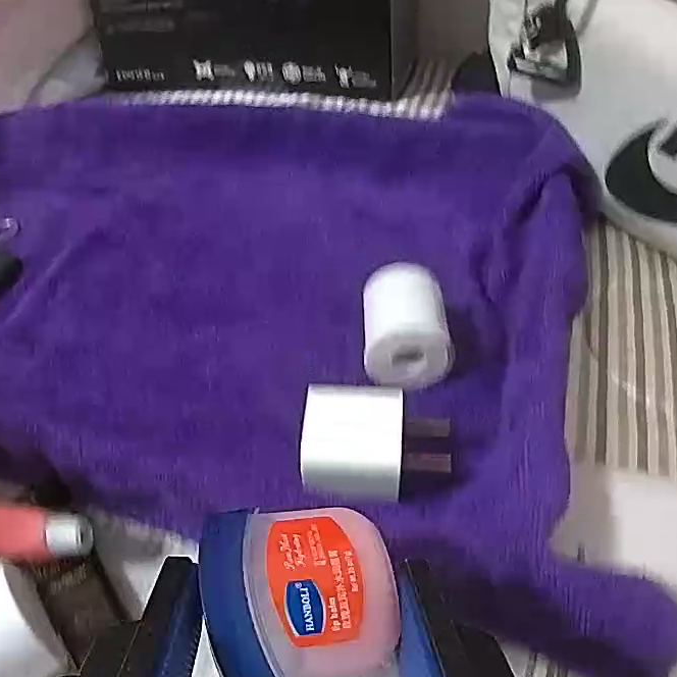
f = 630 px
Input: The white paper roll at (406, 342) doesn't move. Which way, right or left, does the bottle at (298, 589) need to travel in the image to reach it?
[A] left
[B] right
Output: B
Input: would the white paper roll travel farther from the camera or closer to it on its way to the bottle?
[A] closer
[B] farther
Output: A
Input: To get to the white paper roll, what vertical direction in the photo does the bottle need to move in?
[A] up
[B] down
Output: A
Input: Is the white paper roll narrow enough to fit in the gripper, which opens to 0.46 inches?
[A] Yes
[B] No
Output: B
